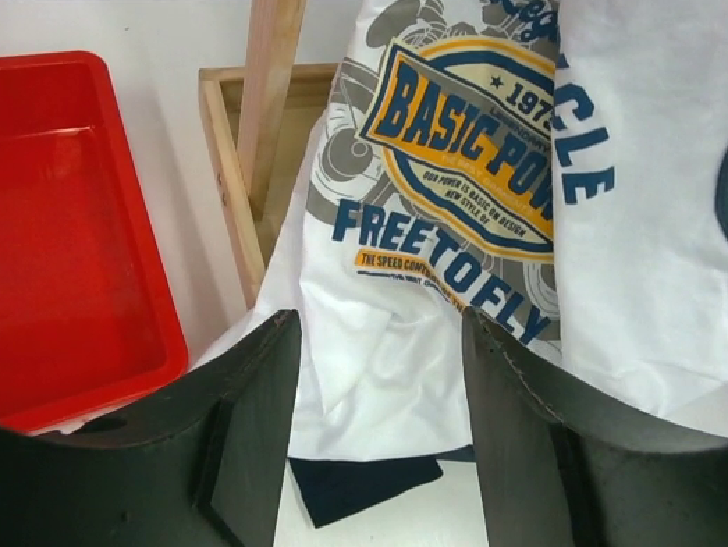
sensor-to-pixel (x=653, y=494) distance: 1.9 inches.
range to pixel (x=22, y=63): 16.7 inches.
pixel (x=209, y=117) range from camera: 19.3 inches.
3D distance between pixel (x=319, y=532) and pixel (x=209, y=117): 14.1 inches.
